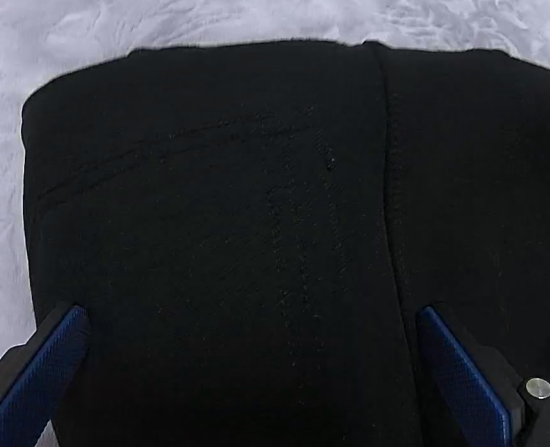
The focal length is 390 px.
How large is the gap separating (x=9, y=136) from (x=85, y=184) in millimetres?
67

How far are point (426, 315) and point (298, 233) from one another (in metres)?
0.049

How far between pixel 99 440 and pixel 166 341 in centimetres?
4.1

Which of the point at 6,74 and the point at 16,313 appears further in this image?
the point at 6,74

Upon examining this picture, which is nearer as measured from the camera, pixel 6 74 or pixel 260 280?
pixel 260 280

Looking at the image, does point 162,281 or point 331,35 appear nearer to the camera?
point 162,281

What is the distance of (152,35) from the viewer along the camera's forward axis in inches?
7.04

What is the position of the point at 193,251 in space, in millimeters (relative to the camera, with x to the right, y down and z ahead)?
(-25, 9, 122)

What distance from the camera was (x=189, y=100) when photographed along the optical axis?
0.139 meters

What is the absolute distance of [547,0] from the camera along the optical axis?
294 mm

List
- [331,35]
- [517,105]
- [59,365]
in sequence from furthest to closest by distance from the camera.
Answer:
[331,35], [517,105], [59,365]

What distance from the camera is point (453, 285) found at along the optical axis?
5.17 inches

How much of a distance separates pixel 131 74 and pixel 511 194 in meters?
0.163

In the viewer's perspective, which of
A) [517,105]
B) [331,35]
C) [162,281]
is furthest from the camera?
[331,35]

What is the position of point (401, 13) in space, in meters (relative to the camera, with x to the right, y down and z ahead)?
(0.086, -0.137, 0.225)

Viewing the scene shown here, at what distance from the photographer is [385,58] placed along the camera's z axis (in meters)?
0.154

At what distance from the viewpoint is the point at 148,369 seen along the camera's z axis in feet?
0.363

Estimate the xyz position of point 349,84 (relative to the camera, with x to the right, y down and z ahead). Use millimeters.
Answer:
(30, -55, 148)

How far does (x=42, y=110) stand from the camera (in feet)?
0.425

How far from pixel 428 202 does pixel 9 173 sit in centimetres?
17.3

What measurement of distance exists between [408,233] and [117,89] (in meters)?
0.120

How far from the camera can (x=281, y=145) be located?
136 mm

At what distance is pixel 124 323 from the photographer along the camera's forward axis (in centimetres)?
11.4
